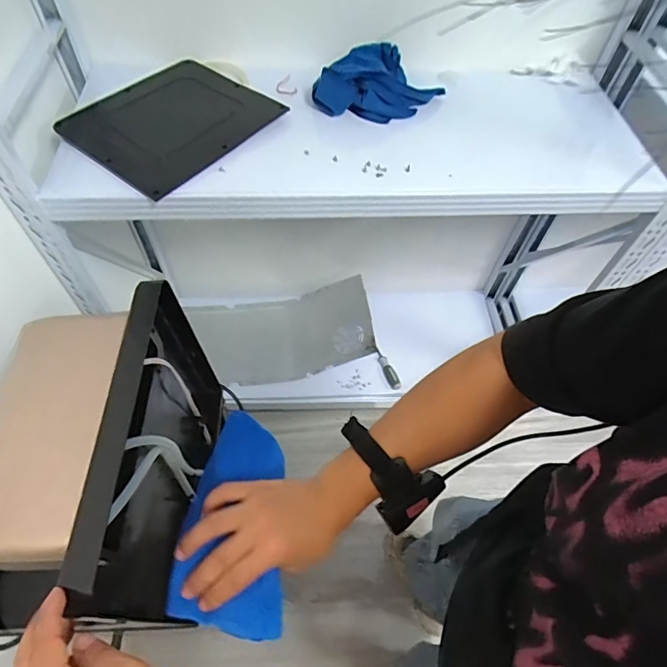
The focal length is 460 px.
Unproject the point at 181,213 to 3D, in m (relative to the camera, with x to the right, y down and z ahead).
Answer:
(-0.252, -0.200, 0.759)

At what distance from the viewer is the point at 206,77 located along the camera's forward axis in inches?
36.31

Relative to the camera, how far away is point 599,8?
816 millimetres

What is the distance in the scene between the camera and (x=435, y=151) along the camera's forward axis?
932mm

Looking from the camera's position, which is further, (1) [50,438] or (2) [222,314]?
(2) [222,314]

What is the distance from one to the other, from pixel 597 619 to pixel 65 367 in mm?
488

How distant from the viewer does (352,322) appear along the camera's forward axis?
144.4 centimetres

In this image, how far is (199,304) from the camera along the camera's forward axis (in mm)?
1512

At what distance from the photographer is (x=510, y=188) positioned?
3.332 ft

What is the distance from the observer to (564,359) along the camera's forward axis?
341mm

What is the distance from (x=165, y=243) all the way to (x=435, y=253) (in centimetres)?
82.0

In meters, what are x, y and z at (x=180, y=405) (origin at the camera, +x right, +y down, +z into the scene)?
(-0.217, 0.102, 0.650)

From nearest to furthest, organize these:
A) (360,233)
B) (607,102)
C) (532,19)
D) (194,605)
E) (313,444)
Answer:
(194,605), (532,19), (607,102), (360,233), (313,444)

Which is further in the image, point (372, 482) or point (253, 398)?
point (253, 398)

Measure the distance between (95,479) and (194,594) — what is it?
0.131 metres

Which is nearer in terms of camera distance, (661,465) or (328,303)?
(661,465)

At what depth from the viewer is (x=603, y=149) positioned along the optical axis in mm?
973

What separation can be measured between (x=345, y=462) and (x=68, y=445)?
251 millimetres

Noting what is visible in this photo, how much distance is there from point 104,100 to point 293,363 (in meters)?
0.828

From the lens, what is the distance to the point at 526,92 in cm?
93.3

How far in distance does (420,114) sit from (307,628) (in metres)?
1.224

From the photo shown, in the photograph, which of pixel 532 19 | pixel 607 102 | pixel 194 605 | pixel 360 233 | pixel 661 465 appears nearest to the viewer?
pixel 661 465

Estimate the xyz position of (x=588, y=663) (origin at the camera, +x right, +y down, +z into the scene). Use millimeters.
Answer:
(160, 207, 287)
